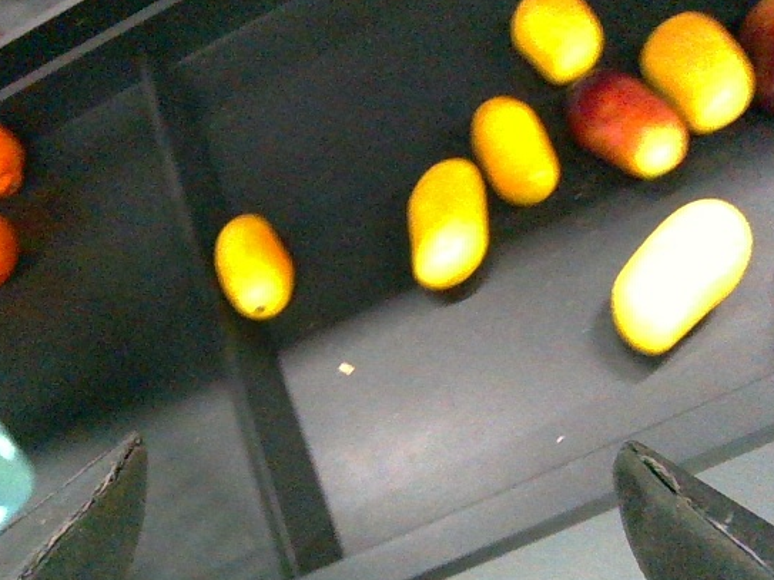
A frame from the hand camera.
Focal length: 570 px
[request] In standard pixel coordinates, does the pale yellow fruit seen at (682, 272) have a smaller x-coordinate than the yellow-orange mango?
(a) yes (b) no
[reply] b
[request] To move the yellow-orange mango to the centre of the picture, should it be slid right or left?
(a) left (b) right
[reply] b
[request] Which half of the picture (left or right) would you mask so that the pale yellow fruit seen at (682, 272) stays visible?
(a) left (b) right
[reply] a
